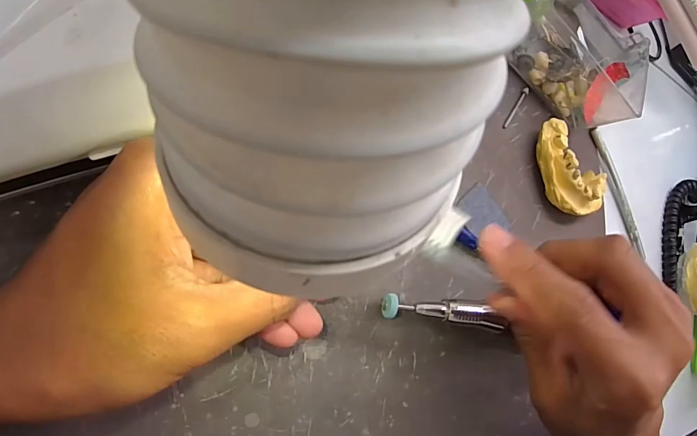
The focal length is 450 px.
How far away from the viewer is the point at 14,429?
13.5 cm

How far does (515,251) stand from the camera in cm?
15.5

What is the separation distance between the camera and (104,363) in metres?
0.10

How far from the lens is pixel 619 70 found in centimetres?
26.2

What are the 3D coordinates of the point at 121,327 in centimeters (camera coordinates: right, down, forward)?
(-5.9, 2.9, 10.4)

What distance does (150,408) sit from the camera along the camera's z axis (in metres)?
0.16

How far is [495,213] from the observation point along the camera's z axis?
0.813 feet

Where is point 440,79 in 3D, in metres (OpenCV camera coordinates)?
(0.011, -0.016, 0.049)

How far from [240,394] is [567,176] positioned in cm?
22.1

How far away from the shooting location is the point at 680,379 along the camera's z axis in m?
0.34

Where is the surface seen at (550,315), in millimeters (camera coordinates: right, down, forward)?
(71, 34, 142)

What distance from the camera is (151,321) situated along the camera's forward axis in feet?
0.35

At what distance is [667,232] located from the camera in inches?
13.13

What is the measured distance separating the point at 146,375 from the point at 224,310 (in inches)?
1.16
